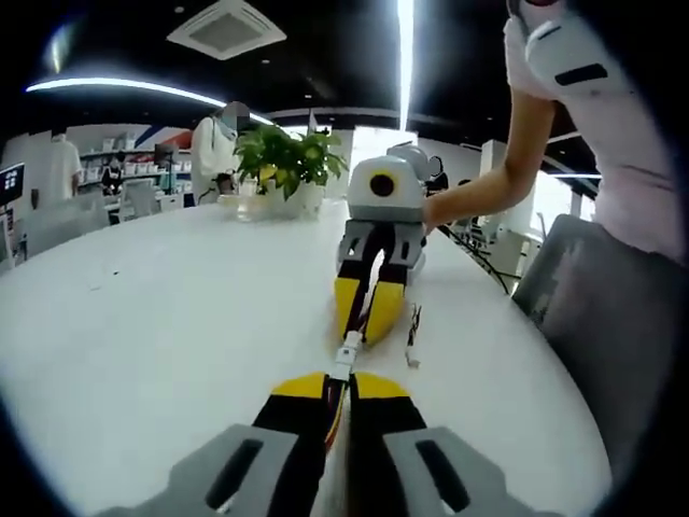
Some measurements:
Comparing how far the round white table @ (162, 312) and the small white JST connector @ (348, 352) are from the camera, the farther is the round white table.
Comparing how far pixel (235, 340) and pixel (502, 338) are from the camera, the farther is pixel (502, 338).
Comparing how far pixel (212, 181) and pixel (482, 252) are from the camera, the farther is pixel (482, 252).
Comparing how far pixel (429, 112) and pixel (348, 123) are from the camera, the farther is pixel (348, 123).
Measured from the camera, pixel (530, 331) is 8 in away.
